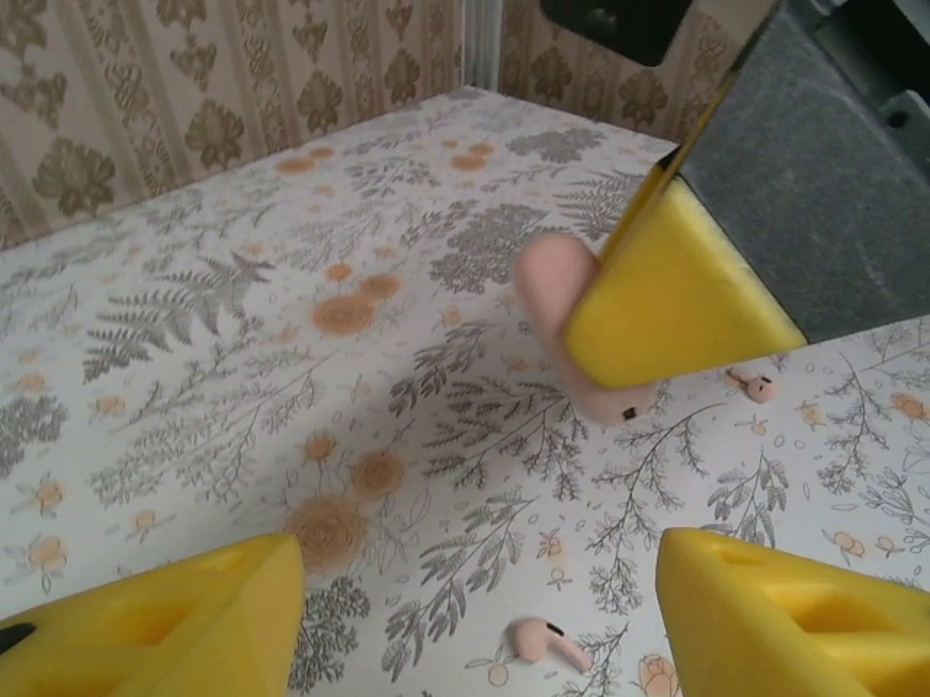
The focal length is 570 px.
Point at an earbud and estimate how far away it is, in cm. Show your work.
Pixel: (534, 635)
Edge pixels: (513, 636), (581, 649)
Apparent size = sqrt((581 - 513)**2 + (649 - 636)**2) = 69 px
Real size ~ 2.9 cm
Depth = focal length * real size / apparent size = 570 * 2.9 / 69 = 24.0 cm
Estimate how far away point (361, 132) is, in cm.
66.7
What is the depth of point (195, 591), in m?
0.071
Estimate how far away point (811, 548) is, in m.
0.276
